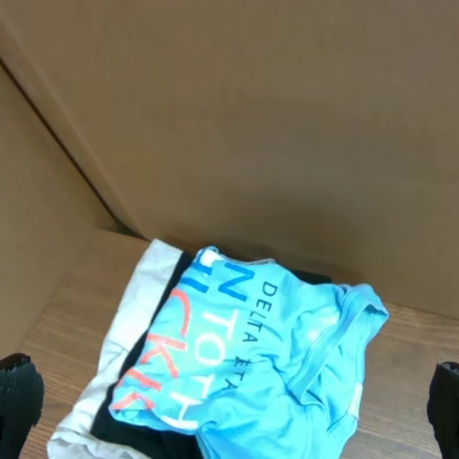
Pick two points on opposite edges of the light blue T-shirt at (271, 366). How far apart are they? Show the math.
Physical size ≈ 21.2 cm
Edge pixels: (148, 332), (361, 392)
Size in pixels = √((361 - 148)² + (392 - 332)²) = 221 px
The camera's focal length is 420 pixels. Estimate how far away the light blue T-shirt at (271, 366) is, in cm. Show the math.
Distance = focal length × physical size / size in pixels = 420 × 21.2 / 221 = 40.3 cm
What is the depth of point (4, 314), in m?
0.528
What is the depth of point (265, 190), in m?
0.414
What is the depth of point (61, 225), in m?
0.588
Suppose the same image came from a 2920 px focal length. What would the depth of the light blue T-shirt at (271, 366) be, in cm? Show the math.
Distance = focal length × physical size / size in pixels = 2920 × 21.2 / 221 = 280.1 cm
